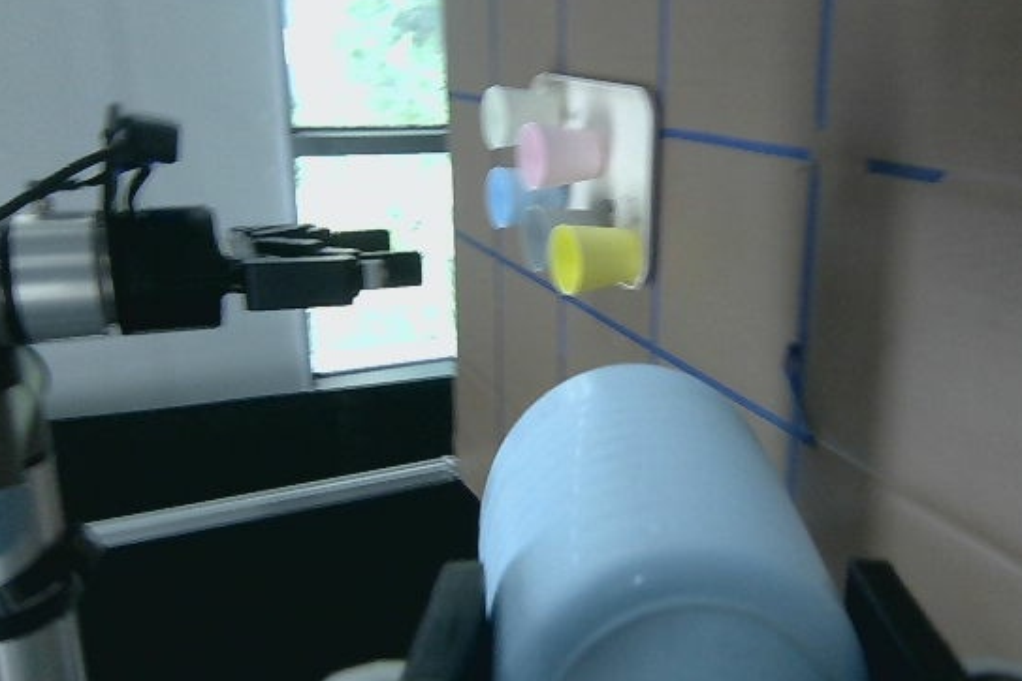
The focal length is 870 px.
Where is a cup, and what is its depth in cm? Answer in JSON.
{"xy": [507, 106], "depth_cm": 105.5}
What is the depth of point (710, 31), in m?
0.802
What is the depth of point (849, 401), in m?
0.691
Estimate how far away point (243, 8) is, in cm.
230.4
